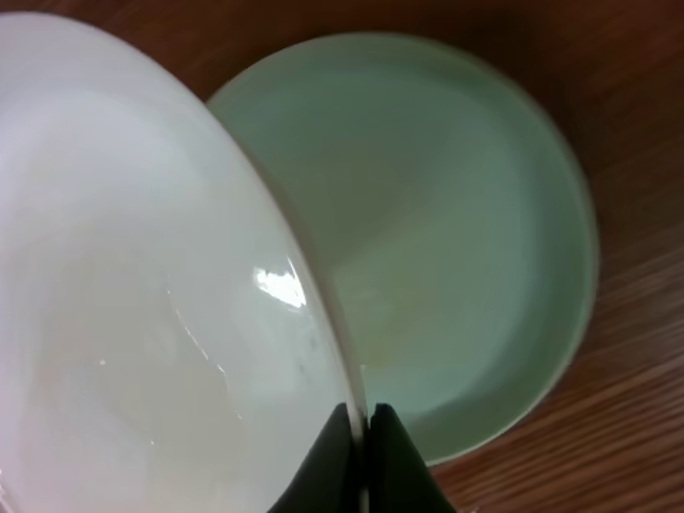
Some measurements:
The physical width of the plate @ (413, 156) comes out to 12 cm.
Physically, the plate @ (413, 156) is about 18 cm in length.
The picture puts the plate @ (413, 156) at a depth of 20 cm.
